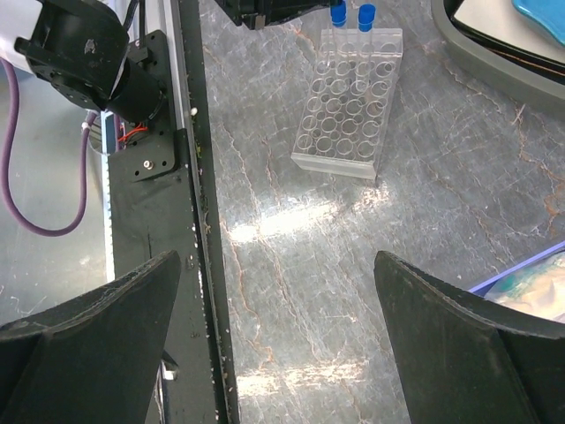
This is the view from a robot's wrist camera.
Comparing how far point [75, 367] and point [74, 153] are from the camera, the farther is point [74, 153].
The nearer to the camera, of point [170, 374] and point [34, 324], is point [34, 324].
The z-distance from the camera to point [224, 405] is 33.9 cm.
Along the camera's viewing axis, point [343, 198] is 33.2 cm out.
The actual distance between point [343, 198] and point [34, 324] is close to 28.4 cm.
